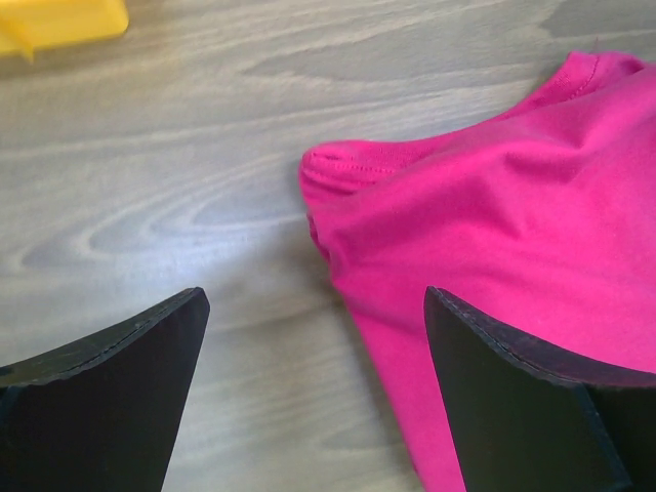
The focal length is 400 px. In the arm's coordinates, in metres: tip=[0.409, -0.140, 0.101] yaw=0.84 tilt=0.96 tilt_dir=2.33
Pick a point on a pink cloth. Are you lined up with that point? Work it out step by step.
Pink cloth: at (523, 212)
Where the gripper would land, going straight down: (304, 289)
Gap right in the image ≈ 0.113 m
Gap up in the image ≈ 0.040 m
Image right, in the arm's axes = (cos(yaw), sin(yaw)) = (cos(0.84), sin(0.84)) = (0.667, 0.745)
Image up, in the arm's axes = (-sin(yaw), cos(yaw)) = (-0.745, 0.667)
Move = gap right × image right + gap up × image up = 0.113 × (0.667, 0.745) + 0.040 × (-0.745, 0.667) = (0.046, 0.111) m
Goal = tip + move = (0.409, -0.140) + (0.046, 0.111) = (0.455, -0.029) m
Distance to move = √(0.046² + 0.111²) = 0.120 m
Lined up (within 0.02 m)? 0.120 ≥ 0.02, so no
